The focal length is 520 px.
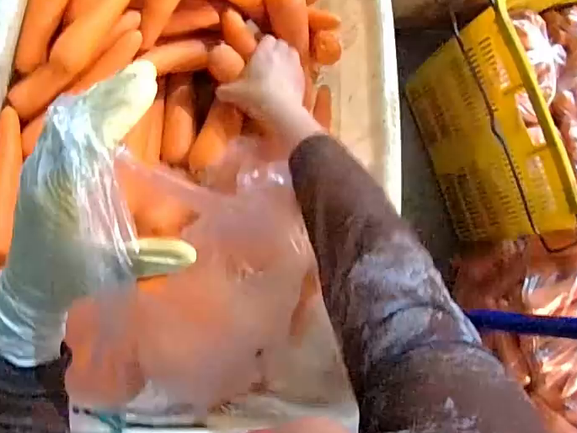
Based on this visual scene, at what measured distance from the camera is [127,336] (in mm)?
424

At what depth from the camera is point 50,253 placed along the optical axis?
267mm

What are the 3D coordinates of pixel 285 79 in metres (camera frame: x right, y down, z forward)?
(-0.001, -0.164, 0.610)

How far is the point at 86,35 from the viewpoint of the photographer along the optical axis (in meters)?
0.531

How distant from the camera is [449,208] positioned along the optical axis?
3.495 ft

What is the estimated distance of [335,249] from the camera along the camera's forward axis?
45.4 centimetres

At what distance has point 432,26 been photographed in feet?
3.062

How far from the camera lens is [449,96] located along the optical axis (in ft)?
3.163

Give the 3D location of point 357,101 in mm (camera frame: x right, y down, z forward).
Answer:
(94, -148, 665)

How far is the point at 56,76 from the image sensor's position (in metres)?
0.525

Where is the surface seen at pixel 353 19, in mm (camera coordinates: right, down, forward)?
(99, -272, 689)

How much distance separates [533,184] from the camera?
2.786 ft
